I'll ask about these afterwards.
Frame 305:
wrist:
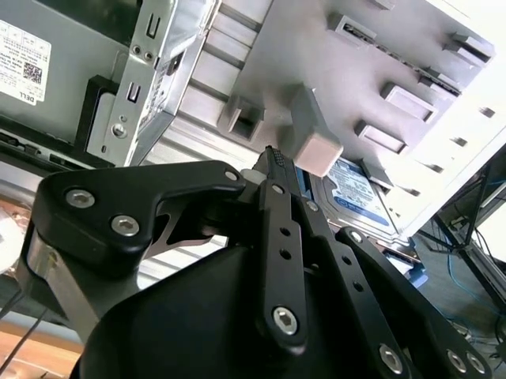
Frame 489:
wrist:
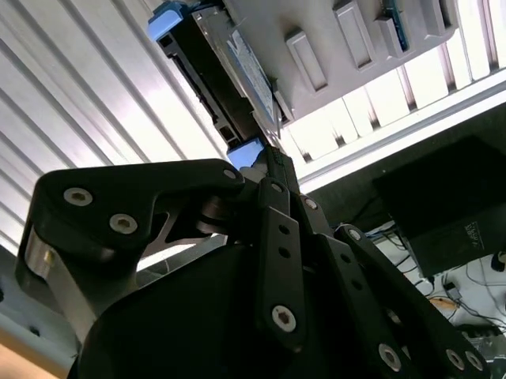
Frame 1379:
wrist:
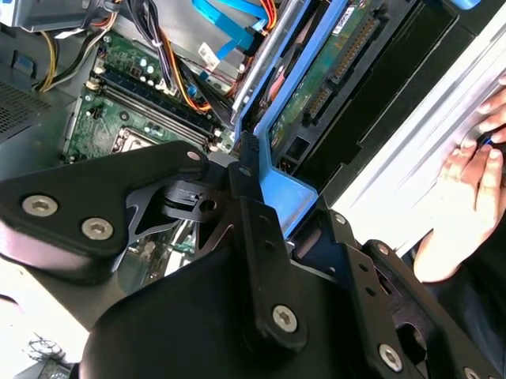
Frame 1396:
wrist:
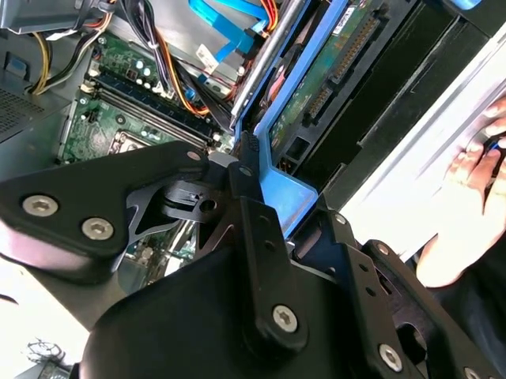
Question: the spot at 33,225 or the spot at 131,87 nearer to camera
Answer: The spot at 33,225

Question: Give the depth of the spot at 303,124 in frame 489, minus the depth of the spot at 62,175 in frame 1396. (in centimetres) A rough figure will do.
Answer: 25 centimeters

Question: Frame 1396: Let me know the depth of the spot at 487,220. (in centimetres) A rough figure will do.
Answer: 38 centimeters

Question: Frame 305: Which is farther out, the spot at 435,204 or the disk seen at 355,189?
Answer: The spot at 435,204

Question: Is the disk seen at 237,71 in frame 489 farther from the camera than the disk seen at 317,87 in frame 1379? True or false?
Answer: True

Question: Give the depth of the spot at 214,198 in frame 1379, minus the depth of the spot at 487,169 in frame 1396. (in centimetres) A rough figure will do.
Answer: -25 centimeters

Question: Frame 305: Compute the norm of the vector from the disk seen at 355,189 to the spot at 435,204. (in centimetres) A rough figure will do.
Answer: 17 centimeters

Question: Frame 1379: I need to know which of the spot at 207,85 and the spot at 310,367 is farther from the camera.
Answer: The spot at 207,85

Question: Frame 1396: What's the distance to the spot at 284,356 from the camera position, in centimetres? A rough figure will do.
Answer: 6 centimeters

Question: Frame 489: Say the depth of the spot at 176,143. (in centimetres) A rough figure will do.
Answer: 35 centimeters

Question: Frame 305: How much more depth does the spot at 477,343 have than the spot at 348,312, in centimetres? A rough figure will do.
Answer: 180 centimeters

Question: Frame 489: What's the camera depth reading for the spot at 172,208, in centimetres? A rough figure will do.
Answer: 10 centimeters

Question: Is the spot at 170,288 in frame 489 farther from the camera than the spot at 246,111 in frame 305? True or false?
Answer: False

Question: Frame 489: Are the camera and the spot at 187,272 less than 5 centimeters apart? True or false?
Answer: False

